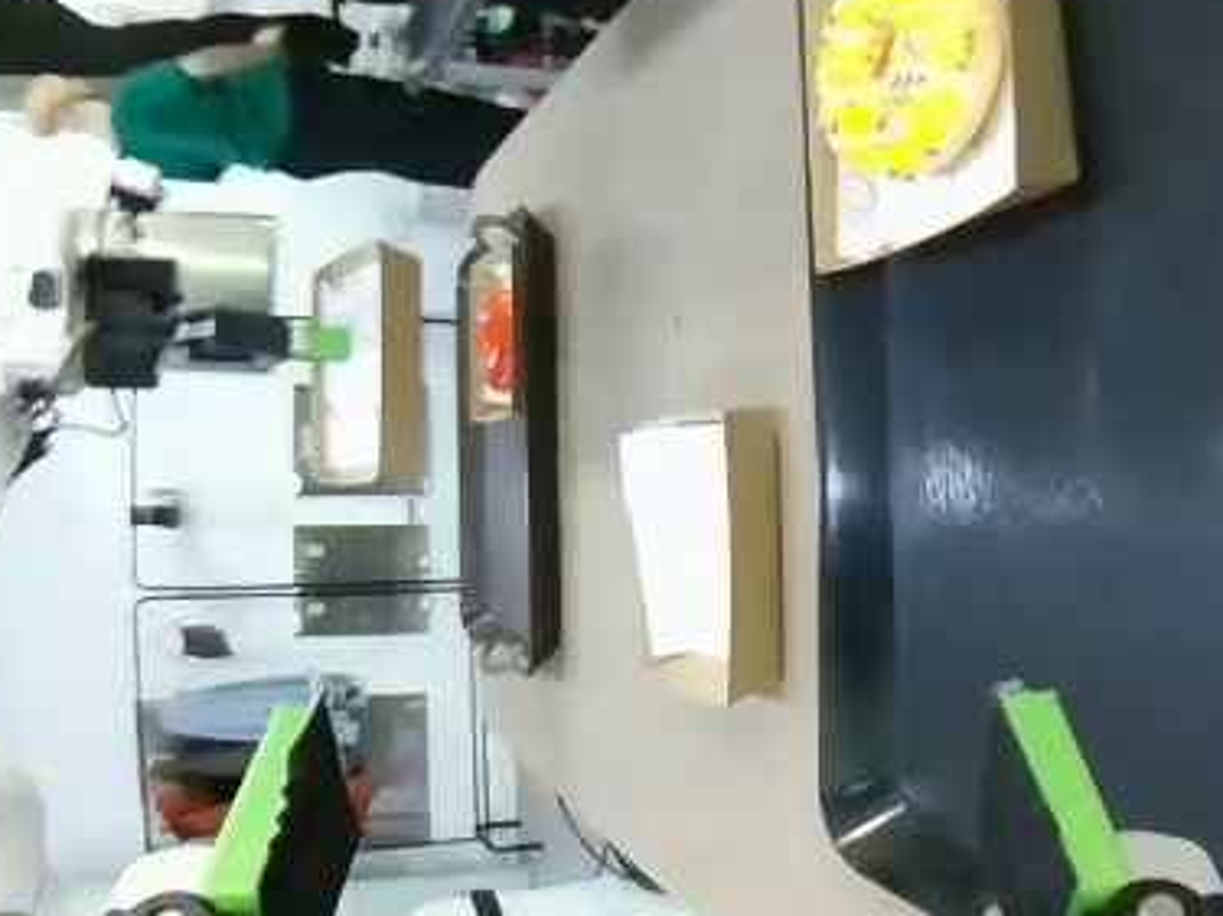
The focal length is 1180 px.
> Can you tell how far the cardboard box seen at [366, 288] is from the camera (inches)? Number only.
28.2
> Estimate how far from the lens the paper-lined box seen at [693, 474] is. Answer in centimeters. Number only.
61.9
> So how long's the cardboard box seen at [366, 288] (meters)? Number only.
0.148
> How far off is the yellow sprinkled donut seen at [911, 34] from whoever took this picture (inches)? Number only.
15.3
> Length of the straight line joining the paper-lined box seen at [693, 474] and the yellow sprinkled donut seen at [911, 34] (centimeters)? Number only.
29.2
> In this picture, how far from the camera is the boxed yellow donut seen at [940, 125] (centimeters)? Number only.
37.9
